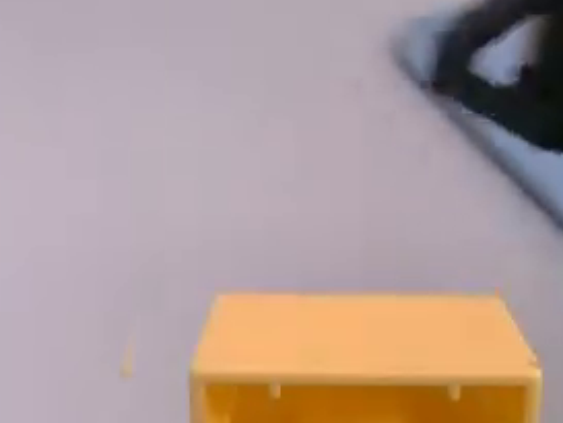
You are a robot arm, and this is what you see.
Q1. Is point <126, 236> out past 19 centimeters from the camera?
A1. Yes.

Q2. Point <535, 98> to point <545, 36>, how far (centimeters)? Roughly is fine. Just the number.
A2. 2

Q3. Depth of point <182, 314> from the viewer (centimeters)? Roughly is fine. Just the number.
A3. 38

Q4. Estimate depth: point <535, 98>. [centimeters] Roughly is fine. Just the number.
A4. 22

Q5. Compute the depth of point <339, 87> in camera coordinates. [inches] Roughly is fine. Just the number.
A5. 21

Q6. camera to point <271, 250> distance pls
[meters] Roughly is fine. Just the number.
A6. 0.42

